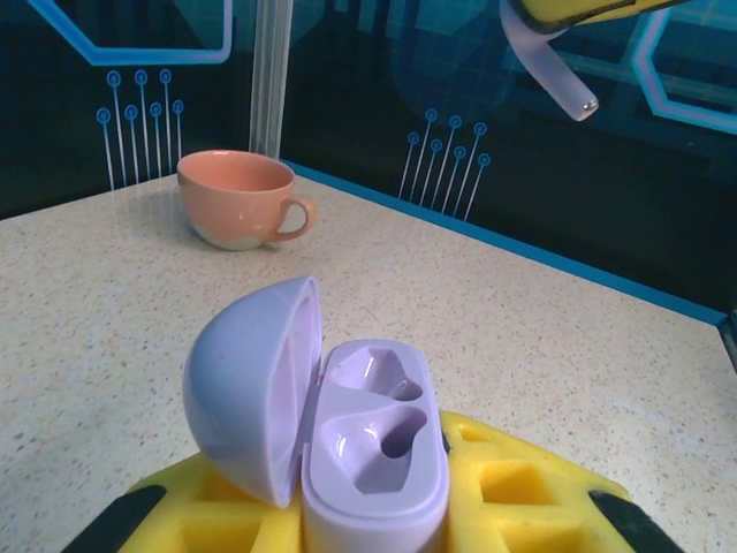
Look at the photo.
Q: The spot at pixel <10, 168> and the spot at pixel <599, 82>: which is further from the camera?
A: The spot at pixel <599, 82>
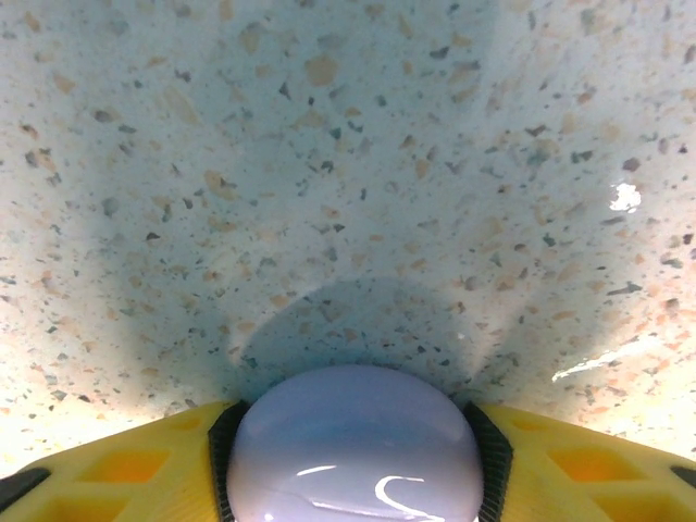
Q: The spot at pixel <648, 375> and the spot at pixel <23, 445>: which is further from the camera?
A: The spot at pixel <23, 445>
